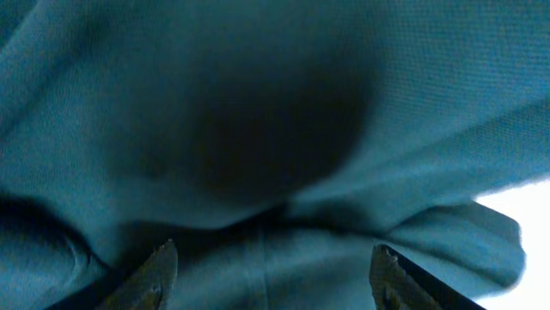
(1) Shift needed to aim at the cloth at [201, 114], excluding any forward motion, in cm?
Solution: Left by 3.1 centimeters; up by 3.5 centimeters.
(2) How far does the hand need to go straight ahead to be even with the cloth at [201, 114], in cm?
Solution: 4.5 centimeters.
